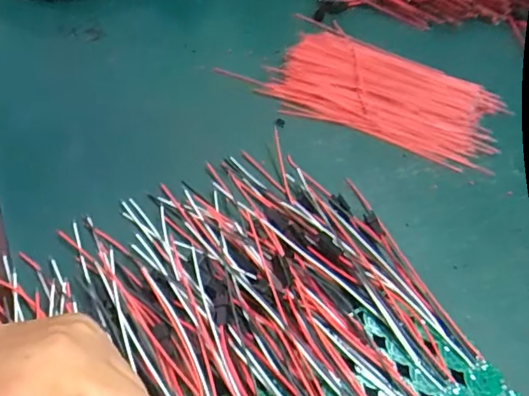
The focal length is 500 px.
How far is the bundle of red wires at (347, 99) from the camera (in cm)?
38.8
